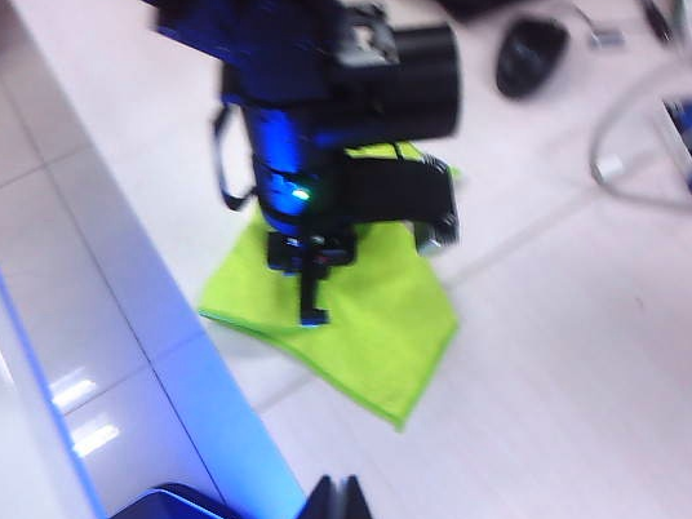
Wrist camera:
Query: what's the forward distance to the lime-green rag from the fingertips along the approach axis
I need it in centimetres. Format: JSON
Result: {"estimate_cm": 27.8}
